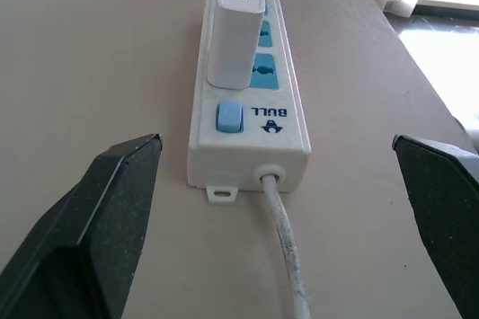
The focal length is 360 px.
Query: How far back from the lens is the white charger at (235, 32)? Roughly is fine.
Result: 16 centimeters
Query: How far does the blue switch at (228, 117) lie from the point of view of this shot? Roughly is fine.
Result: 16 centimeters
